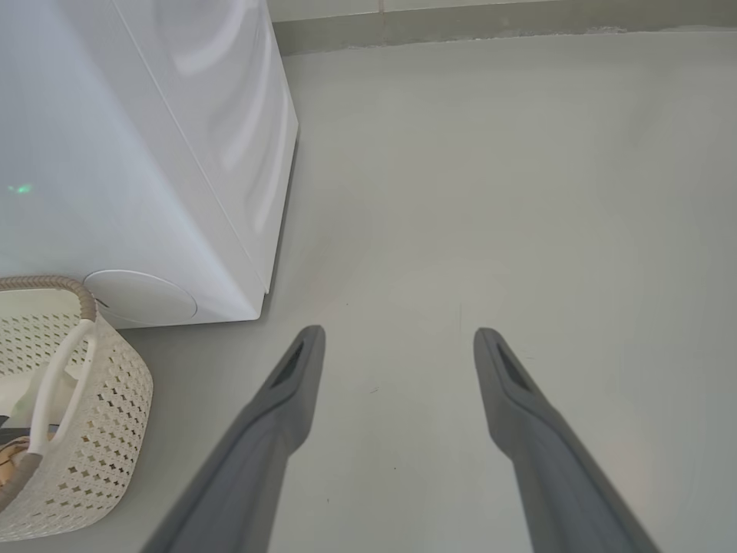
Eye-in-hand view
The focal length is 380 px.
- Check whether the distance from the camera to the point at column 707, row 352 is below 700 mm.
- yes
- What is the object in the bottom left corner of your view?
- It's a cream plastic basket with a woven-look pattern and a brownish rim.
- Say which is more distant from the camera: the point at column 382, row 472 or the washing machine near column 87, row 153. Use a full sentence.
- Seen from the camera, of the point at column 382, row 472 and the washing machine near column 87, row 153 the further one is the point at column 382, row 472.
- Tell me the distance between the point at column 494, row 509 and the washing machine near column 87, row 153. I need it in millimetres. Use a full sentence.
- As the crow flies, the point at column 494, row 509 to the washing machine near column 87, row 153 is 395 mm.
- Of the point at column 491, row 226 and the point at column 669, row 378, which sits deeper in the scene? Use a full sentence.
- Of the point at column 491, row 226 and the point at column 669, row 378, the one sitting further away is the point at column 491, row 226.
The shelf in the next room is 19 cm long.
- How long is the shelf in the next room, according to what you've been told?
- 19 cm.
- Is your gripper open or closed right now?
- My gripper is open.
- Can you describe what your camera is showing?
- My two grey gripper fingers are over a plain grey floor, with a white appliance at the upper left and a woven-look basket holding some items at the lower left.
